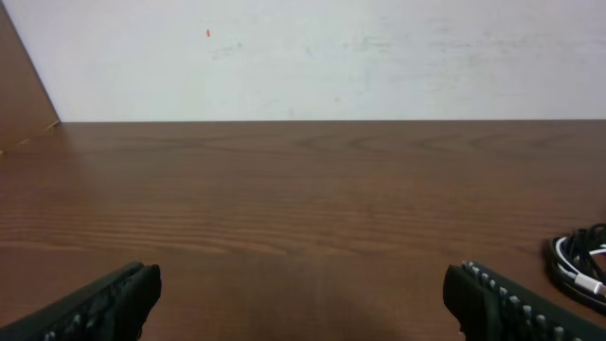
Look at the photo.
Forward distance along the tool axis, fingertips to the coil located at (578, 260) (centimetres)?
14.8 centimetres ahead.
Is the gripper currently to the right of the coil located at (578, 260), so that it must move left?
No.
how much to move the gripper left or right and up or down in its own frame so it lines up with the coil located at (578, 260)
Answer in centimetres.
It's 25.4 centimetres right and 12.8 centimetres down.
